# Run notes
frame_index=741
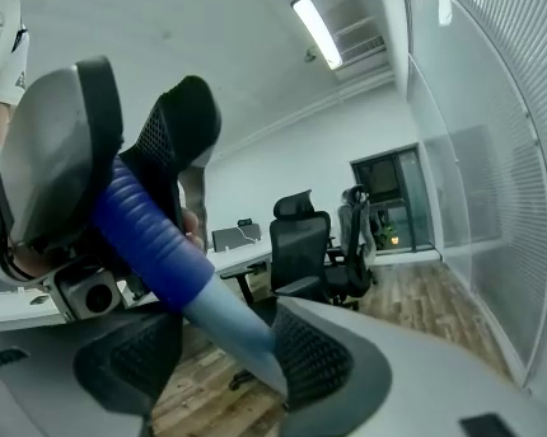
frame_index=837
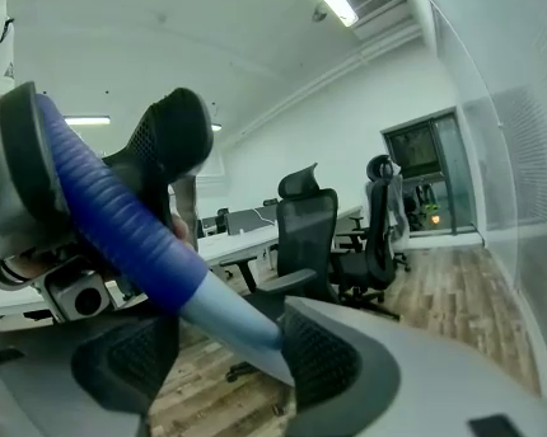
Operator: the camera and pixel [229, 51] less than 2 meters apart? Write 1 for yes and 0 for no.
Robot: 0
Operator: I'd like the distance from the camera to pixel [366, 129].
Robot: 2.94 meters
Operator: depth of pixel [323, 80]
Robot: 2.91 meters
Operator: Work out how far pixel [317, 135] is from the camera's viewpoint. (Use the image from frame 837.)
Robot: 3.45 meters
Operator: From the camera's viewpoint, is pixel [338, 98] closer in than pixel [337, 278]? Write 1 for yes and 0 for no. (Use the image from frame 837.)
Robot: 0
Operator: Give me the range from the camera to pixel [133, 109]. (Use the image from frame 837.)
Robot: 2.81 meters
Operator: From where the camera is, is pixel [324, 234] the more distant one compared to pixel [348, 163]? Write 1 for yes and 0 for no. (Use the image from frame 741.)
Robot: 0
